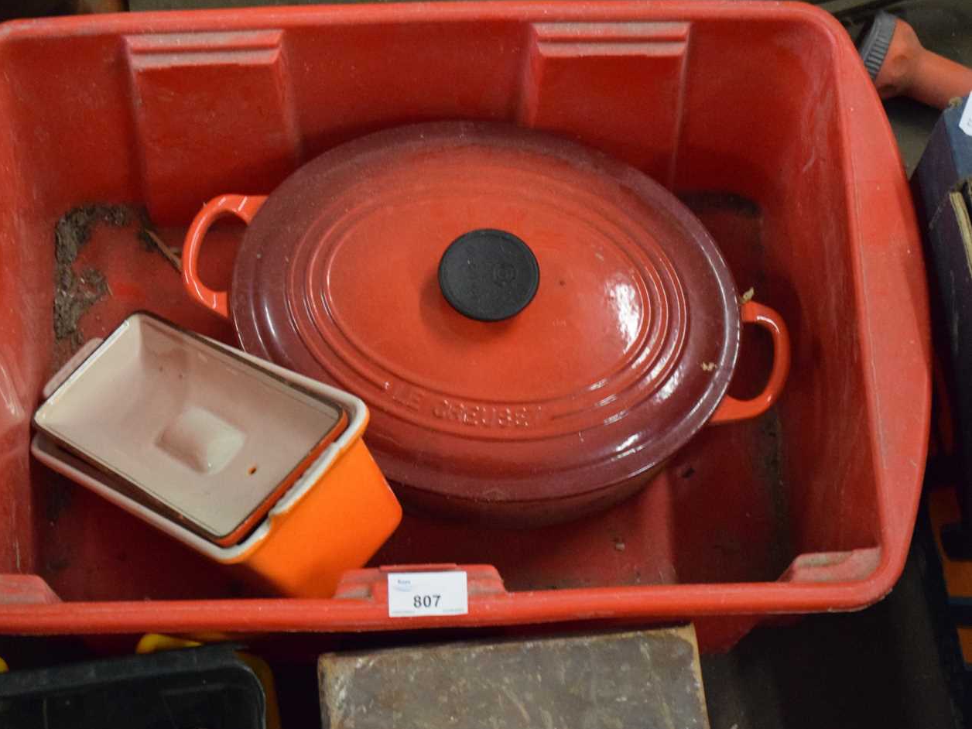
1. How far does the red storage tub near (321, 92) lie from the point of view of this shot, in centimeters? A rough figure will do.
Approximately 111 centimeters.
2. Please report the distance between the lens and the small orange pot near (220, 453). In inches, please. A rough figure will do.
Approximately 40 inches.
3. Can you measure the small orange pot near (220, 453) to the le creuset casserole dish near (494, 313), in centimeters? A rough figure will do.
Approximately 20 centimeters.
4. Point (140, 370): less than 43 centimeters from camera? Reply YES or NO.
NO.
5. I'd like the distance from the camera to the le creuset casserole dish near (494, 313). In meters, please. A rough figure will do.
Approximately 0.98 meters.
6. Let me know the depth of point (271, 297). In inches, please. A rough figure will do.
Approximately 40 inches.
